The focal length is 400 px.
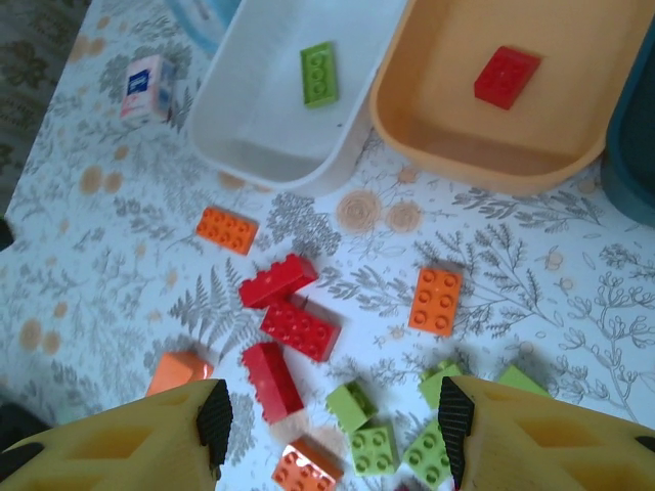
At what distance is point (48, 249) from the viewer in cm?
50.1

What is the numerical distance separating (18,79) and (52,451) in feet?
2.367

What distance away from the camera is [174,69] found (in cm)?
48.3

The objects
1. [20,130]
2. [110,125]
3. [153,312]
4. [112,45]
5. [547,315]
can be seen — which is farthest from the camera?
[20,130]

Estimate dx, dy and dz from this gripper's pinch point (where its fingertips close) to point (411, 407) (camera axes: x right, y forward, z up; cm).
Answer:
(6.2, 21.7, -9.1)

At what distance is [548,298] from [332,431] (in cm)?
19.9

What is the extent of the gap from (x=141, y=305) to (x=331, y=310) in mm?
218

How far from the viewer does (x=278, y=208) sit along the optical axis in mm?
390

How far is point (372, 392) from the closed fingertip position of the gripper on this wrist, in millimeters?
247

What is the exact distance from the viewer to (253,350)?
33.4 cm

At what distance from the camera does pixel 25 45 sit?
57.9 centimetres

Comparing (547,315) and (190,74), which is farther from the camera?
(190,74)

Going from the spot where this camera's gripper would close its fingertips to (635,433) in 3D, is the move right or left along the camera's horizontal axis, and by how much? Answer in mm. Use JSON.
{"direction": "right", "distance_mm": 48}

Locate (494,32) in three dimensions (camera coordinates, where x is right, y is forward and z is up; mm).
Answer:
(143, 344, 185)

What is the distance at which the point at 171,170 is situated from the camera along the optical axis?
0.452m

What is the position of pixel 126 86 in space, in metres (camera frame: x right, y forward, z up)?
(-0.241, 0.468, 0.188)

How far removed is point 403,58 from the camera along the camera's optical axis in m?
0.326

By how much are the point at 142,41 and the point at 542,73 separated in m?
0.480

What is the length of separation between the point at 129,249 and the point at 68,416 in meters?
0.195

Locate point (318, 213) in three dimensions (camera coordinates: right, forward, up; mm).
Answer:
(-11, 373, 30)

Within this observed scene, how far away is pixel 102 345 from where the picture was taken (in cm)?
43.6

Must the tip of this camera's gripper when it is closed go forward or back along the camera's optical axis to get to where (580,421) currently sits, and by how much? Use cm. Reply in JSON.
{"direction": "back", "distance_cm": 2.5}

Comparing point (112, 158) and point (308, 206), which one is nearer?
point (308, 206)

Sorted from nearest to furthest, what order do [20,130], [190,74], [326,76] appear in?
[326,76]
[190,74]
[20,130]

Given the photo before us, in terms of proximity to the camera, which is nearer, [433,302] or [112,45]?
[433,302]

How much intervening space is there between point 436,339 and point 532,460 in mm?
267

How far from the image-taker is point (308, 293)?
361 mm
